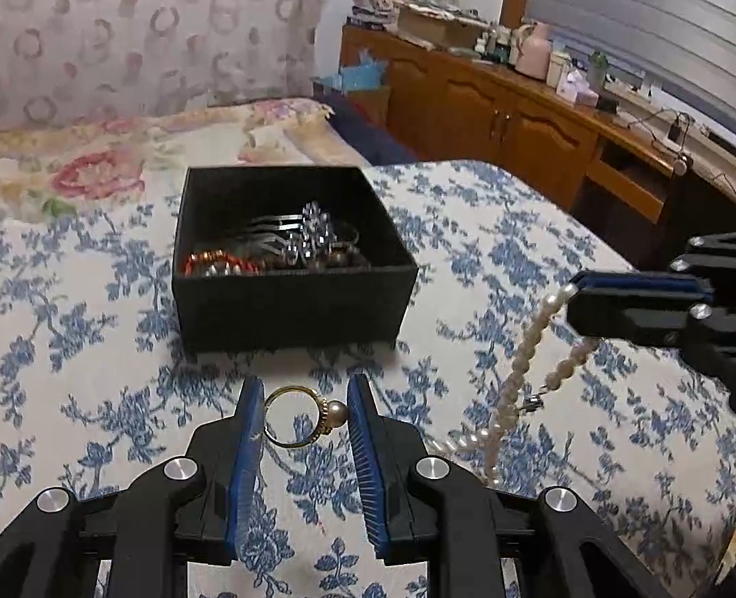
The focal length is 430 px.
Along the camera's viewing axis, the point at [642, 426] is 24 centimeters out.
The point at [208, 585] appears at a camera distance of 14 centimeters.
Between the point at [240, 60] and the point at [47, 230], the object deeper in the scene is the point at [240, 60].
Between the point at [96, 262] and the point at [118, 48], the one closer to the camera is the point at [96, 262].
